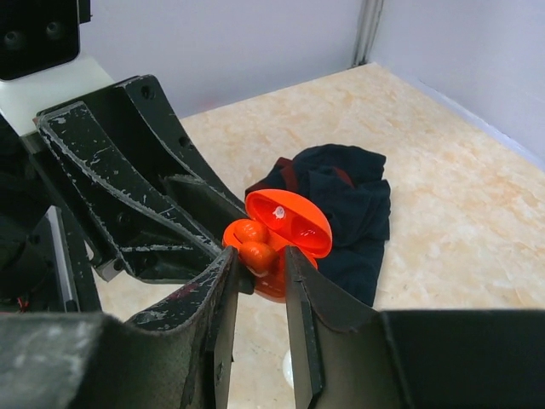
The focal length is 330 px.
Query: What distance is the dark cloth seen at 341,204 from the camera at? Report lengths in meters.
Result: About 0.428 m from the camera.
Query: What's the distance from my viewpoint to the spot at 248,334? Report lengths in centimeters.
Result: About 37.8 cm.
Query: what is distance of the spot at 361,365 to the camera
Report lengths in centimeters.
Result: Estimated at 4.6 cm.
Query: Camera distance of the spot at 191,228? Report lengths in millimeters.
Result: Its depth is about 158 mm.
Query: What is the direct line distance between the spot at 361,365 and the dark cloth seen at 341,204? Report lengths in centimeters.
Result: Around 39.0 cm, point to point.
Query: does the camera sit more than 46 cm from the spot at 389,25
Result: yes
